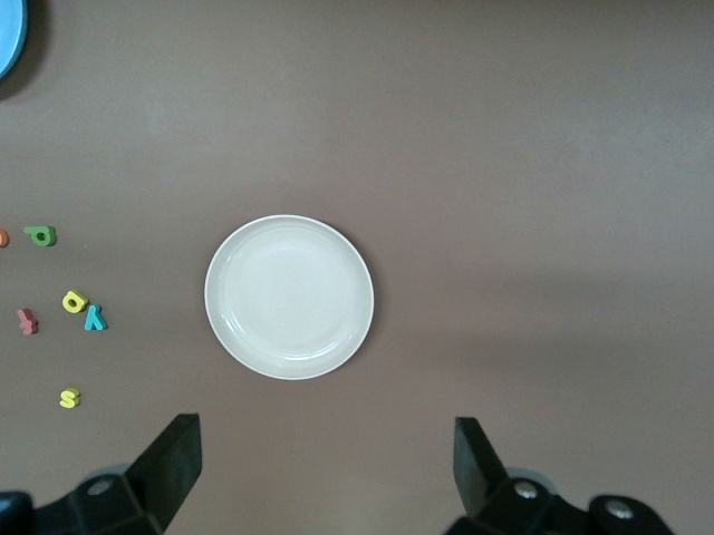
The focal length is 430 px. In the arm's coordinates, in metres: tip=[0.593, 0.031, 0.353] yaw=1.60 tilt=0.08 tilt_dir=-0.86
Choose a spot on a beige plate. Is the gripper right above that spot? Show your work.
Beige plate: pixel (290, 297)
Where the gripper would land: (366, 272)
Gap right in the picture ≈ -0.093 m
Gap up in the picture ≈ -0.033 m
Picture right, in the arm's axes = (cos(yaw), sin(yaw)) = (cos(1.60), sin(1.60)) = (-0.029, 1.000)
Picture up, in the arm's axes = (-sin(yaw), cos(yaw)) = (-1.000, -0.029)
Move = gap right × picture right + gap up × picture up = -0.093 × (-0.029, 1.000) + (-0.033) × (-1.000, -0.029) = (0.036, -0.092) m
Target = tip + move = (0.593, 0.031) + (0.036, -0.092) = (0.629, -0.061) m
Distance to move = √(0.036² + (-0.092)²) = 0.099 m
Lined up (within 0.02 m)? 0.099 ≥ 0.02, so no
